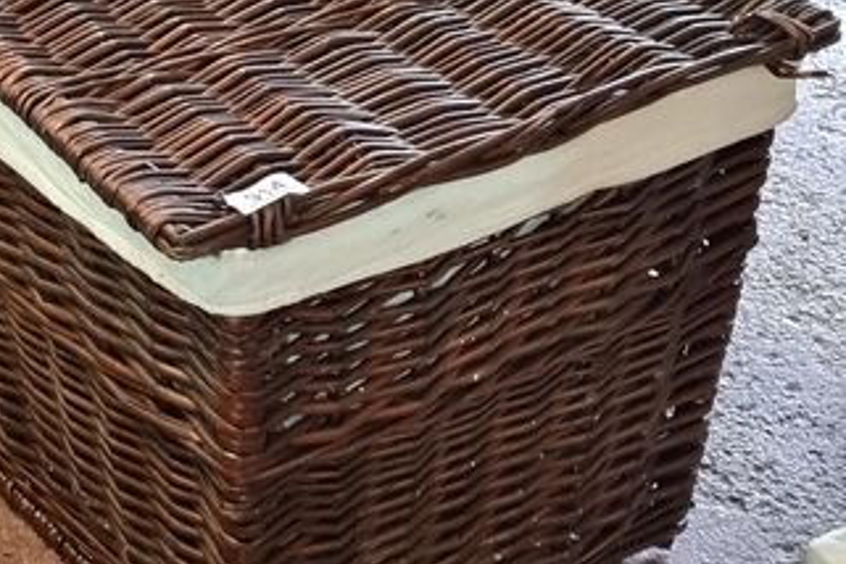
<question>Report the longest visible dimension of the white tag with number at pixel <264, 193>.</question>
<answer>0.04 m</answer>
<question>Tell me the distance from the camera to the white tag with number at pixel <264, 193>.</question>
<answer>1.50 m</answer>
